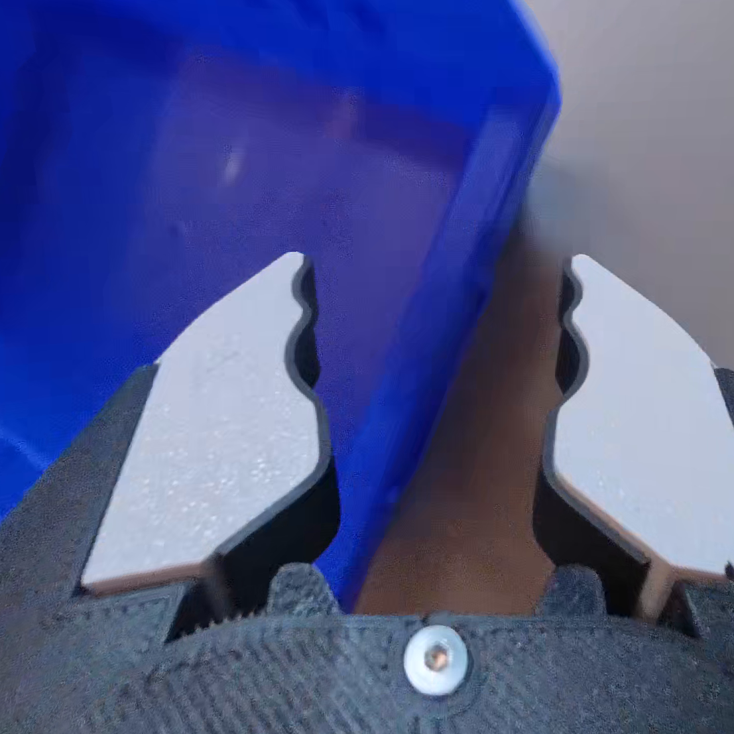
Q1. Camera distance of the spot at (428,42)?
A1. Depth: 14.4 cm.

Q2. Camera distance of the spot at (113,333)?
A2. Depth: 28.4 cm.

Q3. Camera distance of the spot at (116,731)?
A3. Depth: 5.3 cm.

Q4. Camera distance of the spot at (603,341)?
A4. Depth: 9.2 cm.

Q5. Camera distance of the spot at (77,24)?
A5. Depth: 27.0 cm.

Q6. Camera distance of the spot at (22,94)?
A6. Depth: 29.1 cm.

